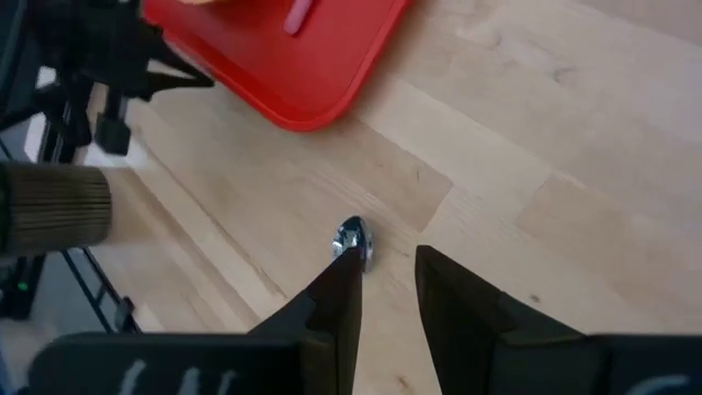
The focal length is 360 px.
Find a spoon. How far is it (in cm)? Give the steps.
Position in the image: (351, 233)
Endpoints: (335, 235), (372, 247)
Size in pixels = √((372 - 335)² + (247 - 235)²) = 39 px
True size ≈ 3.4 cm
Distance = focal length · true size / size in pixels = 360 · 3.4 / 39 = 31.4 cm
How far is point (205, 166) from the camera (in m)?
0.42
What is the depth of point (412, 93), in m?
0.29
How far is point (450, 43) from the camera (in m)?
0.27
